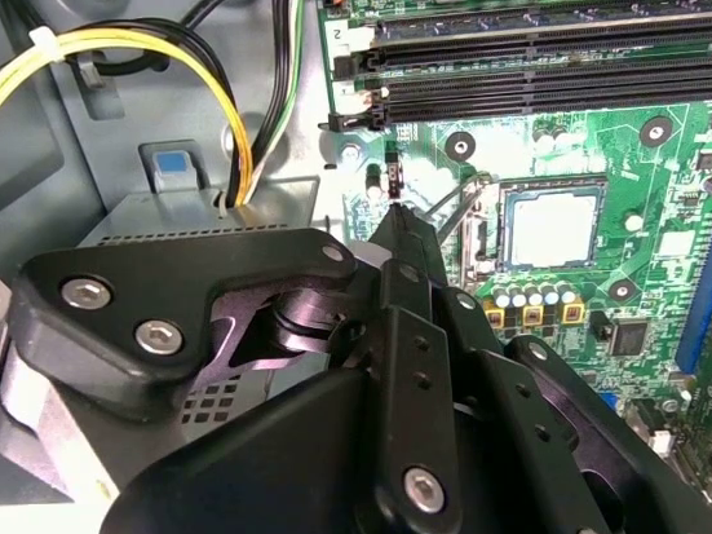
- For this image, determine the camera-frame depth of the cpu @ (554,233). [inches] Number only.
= 8.4
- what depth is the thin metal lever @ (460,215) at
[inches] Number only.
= 8.5
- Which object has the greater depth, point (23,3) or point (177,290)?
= point (23,3)
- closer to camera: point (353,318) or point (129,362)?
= point (129,362)
